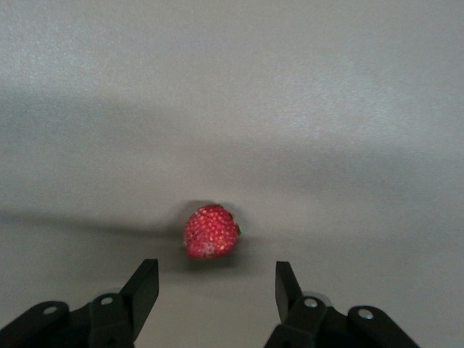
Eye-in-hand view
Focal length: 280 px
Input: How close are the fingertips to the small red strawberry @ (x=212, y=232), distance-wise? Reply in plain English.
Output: Straight-line range from the fingertips to the small red strawberry @ (x=212, y=232): 3.1 cm.
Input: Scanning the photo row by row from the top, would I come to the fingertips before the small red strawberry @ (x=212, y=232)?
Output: No.
